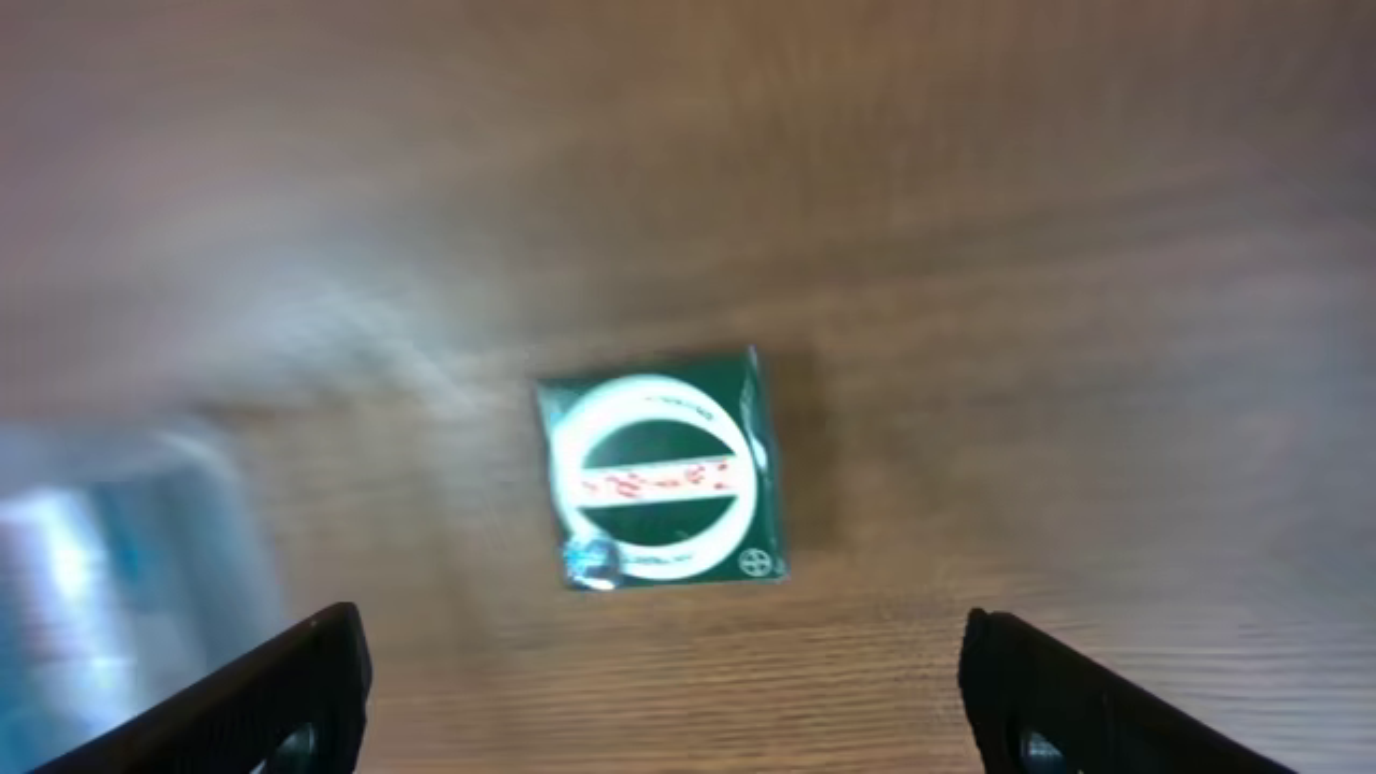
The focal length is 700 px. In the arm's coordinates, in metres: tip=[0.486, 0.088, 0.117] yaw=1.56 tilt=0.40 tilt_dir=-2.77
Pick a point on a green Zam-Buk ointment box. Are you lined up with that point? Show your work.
Green Zam-Buk ointment box: pixel (656, 428)
Where the gripper would land: (737, 493)
Error right in the image: about -0.023 m
Error up in the image: about 0.017 m
Image right, in the arm's axes = (cos(yaw), sin(yaw)) = (cos(1.56), sin(1.56)) = (0.011, 1.000)
Image up, in the arm's axes = (-sin(yaw), cos(yaw)) = (-1.000, 0.011)
Move = error right * image right + error up * image up = -0.023 * (0.011, 1.000) + 0.017 * (-1.000, 0.011) = (-0.017, -0.023) m
Target = tip + move = (0.486, 0.088) + (-0.017, -0.023) = (0.469, 0.065) m
Distance to move = sqrt((-0.017)^2 + (-0.023)^2) = 0.029 m
Lined up (within 0.02 m)? 0.029 >= 0.02, so no
